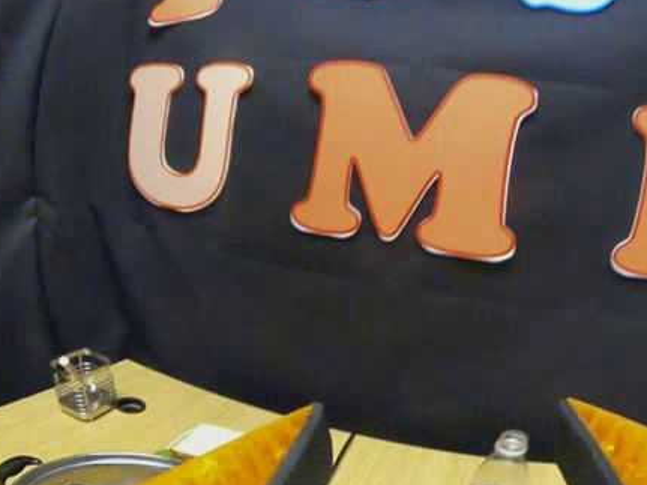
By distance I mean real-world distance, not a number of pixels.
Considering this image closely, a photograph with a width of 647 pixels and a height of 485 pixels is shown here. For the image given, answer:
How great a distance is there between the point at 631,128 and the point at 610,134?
3.1cm

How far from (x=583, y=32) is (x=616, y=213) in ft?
0.91

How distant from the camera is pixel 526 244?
595 mm

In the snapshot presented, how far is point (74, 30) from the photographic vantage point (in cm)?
88.3

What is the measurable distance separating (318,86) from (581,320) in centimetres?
51.4

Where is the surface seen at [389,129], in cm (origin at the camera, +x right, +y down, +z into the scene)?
(8.5, -17.1, 64.0)

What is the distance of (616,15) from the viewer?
1.668ft

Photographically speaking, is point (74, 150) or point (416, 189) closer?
point (416, 189)

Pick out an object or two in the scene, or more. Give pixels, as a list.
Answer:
- pot (81, 478)
- wire holder (83, 385)

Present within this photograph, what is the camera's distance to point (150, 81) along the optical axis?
81.1cm

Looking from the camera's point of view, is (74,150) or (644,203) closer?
(644,203)

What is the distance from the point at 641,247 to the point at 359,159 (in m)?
0.40

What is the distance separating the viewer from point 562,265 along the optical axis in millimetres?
581

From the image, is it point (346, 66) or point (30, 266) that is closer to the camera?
point (346, 66)

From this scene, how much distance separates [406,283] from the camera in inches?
26.08

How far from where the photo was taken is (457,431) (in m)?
0.67

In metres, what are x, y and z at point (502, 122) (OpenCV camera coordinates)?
(0.222, -0.175, 0.581)

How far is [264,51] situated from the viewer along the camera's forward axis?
0.71 metres
